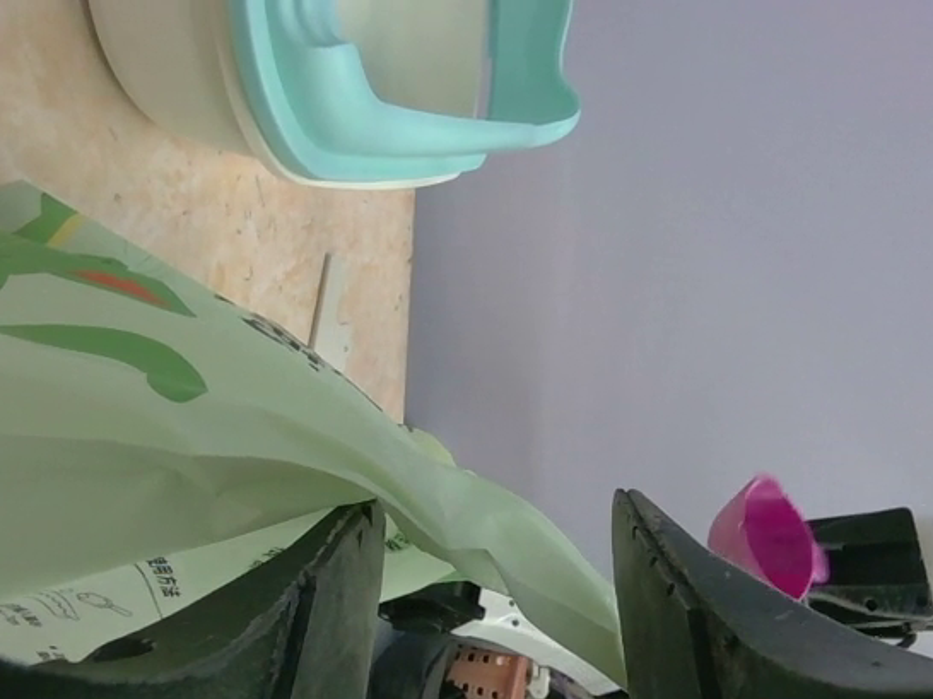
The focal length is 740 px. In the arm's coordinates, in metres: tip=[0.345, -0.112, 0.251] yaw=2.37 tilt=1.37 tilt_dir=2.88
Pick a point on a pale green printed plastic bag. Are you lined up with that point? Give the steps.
Pale green printed plastic bag: pixel (45, 422)
Where the gripper would land, going straight down: (279, 480)
Error right in the picture ≈ -0.008 m
Error up in the picture ≈ 0.013 m
Picture right, in the arm's axes = (cos(yaw), sin(yaw)) = (cos(2.37), sin(2.37)) = (-0.717, 0.697)
Picture up, in the arm's axes = (-sin(yaw), cos(yaw)) = (-0.697, -0.717)
Move = error right × picture right + error up × picture up = -0.008 × (-0.717, 0.697) + 0.013 × (-0.697, -0.717) = (-0.003, -0.015) m
Goal = tip + move = (0.345, -0.112) + (-0.003, -0.015) = (0.342, -0.127) m
Length of the move = √((-0.003)² + (-0.015)²) = 0.015 m
Lined up (within 0.02 m)? 0.015 < 0.02, so yes
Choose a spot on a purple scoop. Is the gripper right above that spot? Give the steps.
Purple scoop: pixel (759, 537)
Where the gripper would land, going straight down: (279, 480)
Error right in the picture ≈ 0.187 m
Error up in the picture ≈ -0.105 m
Picture right, in the arm's axes = (cos(yaw), sin(yaw)) = (cos(2.37), sin(2.37)) = (-0.717, 0.697)
Picture up, in the arm's axes = (-sin(yaw), cos(yaw)) = (-0.697, -0.717)
Move = error right × picture right + error up × picture up = 0.187 × (-0.717, 0.697) + (-0.105) × (-0.697, -0.717) = (-0.061, 0.206) m
Goal = tip + move = (0.345, -0.112) + (-0.061, 0.206) = (0.284, 0.094) m
Length of the move = √((-0.061)² + 0.206²) = 0.215 m
Lined up (within 0.02 m)? 0.215 ≥ 0.02, so no
